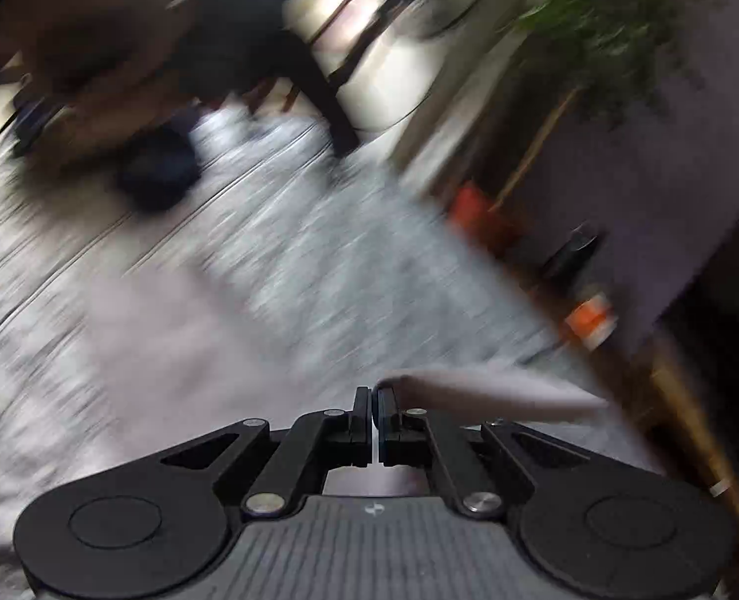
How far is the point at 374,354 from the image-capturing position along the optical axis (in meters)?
0.386

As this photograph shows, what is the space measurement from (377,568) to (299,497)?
2.4 cm

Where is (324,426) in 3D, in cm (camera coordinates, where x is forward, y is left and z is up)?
(9.1, 1.2, -3.3)

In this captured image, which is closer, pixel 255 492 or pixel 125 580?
pixel 125 580

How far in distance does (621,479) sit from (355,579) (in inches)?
2.11

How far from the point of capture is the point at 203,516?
0.159 ft

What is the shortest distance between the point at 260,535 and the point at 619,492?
64mm

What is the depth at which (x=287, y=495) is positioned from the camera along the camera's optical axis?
0.057m

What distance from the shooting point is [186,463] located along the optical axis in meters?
0.070

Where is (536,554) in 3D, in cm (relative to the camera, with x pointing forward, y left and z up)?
(3.9, -2.4, -3.7)

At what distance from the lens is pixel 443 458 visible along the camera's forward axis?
7.0 cm

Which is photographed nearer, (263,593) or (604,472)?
(263,593)

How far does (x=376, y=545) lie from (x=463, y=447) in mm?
36

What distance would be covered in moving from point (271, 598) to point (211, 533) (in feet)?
0.054

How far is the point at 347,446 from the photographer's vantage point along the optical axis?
0.091 meters

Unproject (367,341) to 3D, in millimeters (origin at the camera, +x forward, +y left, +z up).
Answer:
(396, 2, -46)

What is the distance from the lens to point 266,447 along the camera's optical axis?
0.085m

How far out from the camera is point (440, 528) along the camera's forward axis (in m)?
0.049

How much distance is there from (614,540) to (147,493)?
0.268ft

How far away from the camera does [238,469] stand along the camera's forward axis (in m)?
0.069
